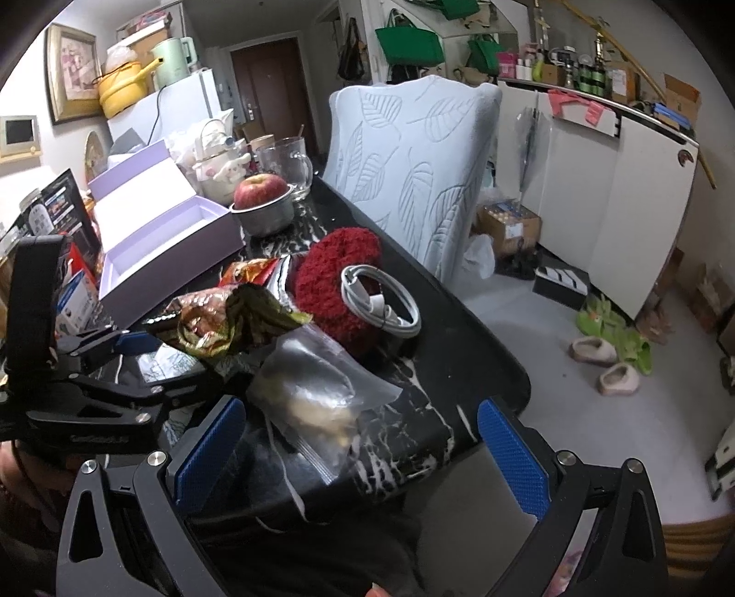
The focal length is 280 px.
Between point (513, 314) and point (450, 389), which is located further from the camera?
point (513, 314)

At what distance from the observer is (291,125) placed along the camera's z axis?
10.451 feet

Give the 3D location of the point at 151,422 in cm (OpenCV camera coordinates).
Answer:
(-9.6, 5.0, 9.6)

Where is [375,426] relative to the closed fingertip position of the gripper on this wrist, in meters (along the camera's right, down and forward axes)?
(0.008, 0.037, 0.044)

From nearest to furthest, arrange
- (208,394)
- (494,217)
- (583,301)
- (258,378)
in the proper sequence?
(208,394)
(258,378)
(583,301)
(494,217)

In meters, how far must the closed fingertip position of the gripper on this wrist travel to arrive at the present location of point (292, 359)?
0.06

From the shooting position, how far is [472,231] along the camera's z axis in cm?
153.3

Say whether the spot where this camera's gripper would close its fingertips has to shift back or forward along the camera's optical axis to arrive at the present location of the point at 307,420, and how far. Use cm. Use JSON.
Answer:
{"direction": "forward", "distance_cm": 3.5}

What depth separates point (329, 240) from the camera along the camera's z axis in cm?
22.7

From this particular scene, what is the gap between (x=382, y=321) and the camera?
192 millimetres

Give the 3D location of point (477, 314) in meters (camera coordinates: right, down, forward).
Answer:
(0.518, 0.005, 1.191)

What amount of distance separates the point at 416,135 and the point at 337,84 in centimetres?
305.7

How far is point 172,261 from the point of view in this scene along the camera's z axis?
0.991 feet

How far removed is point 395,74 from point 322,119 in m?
2.01

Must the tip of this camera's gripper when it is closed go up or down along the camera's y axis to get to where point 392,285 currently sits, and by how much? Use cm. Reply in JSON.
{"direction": "up", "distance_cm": 5.9}

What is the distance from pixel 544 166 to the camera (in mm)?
1113

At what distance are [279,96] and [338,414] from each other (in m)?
4.13

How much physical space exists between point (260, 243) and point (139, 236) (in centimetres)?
28.5

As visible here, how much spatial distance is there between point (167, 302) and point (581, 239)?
1621 millimetres

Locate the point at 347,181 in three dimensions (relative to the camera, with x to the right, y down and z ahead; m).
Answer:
(-0.033, -0.301, 0.593)

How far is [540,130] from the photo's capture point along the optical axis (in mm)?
1009

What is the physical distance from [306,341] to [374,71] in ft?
6.91

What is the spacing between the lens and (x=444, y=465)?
160 mm

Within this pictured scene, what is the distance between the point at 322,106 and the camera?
2919 mm

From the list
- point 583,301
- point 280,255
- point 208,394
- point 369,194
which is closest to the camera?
point 208,394

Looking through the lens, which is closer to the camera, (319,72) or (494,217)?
(494,217)

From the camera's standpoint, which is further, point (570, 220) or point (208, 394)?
point (570, 220)
